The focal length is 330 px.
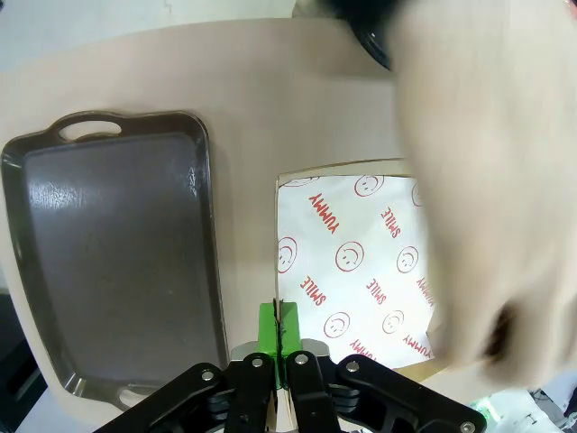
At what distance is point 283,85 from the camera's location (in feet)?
1.08

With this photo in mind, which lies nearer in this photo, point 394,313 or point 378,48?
point 394,313

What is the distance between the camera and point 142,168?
336mm

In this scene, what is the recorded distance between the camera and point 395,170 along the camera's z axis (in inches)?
6.25

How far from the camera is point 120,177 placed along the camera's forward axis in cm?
33.6

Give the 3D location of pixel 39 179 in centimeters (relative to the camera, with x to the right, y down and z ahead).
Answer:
(-31.6, -5.3, 32.7)

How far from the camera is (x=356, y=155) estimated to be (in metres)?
0.35

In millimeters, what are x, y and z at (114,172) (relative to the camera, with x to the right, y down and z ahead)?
(-199, -55, 334)

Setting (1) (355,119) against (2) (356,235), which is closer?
(2) (356,235)

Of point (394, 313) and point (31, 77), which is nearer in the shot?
point (394, 313)

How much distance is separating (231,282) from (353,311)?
240mm

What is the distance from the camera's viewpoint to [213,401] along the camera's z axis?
88mm

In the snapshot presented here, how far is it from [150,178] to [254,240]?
0.14 m

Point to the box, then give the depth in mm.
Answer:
(347,262), 156 mm

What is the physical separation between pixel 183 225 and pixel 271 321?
252 millimetres

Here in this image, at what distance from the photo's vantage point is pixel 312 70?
0.33 m

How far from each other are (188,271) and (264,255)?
3.61 inches

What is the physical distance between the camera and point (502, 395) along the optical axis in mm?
641
